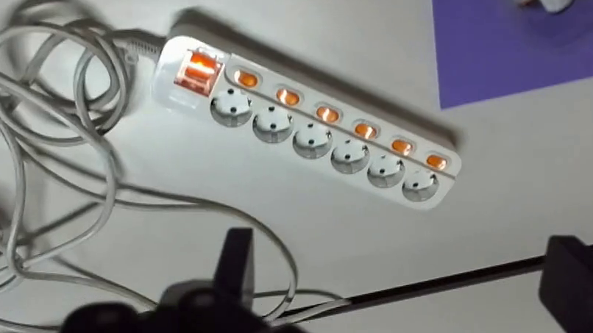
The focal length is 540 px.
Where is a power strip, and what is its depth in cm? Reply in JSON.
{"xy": [249, 96], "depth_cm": 48.7}
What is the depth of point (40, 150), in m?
0.540
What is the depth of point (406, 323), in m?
0.719
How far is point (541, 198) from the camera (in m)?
0.628
